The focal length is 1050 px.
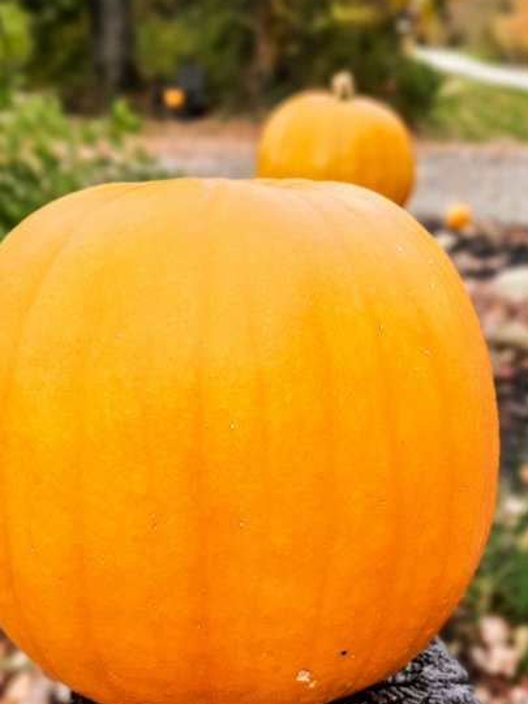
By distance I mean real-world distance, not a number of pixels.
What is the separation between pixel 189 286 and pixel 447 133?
55.5 ft

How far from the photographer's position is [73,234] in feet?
3.71

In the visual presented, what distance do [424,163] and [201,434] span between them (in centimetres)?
1356

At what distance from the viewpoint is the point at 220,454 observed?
1045 mm

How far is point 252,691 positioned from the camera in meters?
1.11

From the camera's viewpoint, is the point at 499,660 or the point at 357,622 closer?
the point at 357,622

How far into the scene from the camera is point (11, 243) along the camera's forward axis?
118 cm

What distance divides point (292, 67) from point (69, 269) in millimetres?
16982

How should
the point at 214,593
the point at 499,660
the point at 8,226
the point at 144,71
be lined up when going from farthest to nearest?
1. the point at 144,71
2. the point at 8,226
3. the point at 499,660
4. the point at 214,593

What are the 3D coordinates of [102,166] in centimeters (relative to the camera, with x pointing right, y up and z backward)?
(-57, 65, -378)

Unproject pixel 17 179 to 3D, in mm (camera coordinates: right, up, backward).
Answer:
(-878, 611, -3797)

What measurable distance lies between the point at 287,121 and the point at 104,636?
9.28 feet

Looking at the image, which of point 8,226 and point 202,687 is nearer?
point 202,687

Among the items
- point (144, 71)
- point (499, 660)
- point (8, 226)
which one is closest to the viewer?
point (499, 660)

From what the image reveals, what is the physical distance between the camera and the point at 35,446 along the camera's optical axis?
3.54 feet

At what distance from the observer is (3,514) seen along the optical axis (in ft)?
3.69

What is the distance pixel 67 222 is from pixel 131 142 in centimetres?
1107

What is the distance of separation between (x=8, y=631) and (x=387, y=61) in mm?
16798

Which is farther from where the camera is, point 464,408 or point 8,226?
point 8,226

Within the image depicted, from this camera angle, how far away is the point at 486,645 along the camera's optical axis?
272 centimetres

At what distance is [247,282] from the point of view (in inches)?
42.0

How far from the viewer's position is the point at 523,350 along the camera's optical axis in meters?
5.09

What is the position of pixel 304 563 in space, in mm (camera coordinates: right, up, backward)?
(42, -218, -1068)
